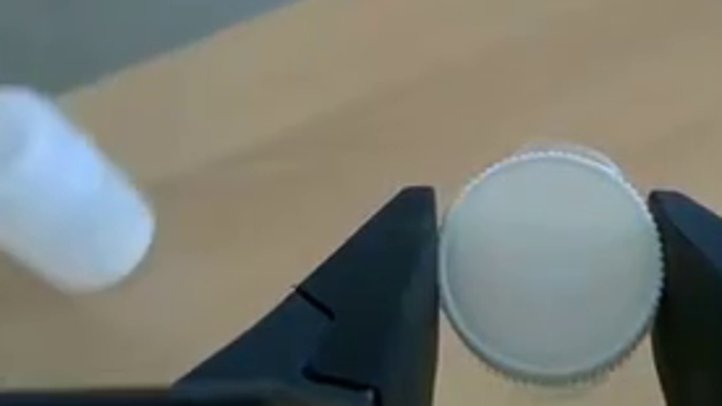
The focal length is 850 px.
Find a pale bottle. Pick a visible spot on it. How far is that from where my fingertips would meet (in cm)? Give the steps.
Where the fingertips would meet: pixel (549, 245), depth ≈ 11.0 cm
Pale bottle: pixel (548, 265), depth ≈ 9.7 cm
Forward = object depth - fingertip depth = 9.7 - 11.0 = -1.3 cm
Right of the fingertips ≈ -0.1 cm
Down from the fingertips ≈ 0.0 cm
Straight-line distance = sqrt(forward^2 + right^2 + down^2) = sqrt((-1.3)^2 + (-0.1)^2 + 0.0^2) = 1.3 cm
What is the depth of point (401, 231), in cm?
9.2
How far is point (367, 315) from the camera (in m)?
0.07
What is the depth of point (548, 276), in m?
0.10
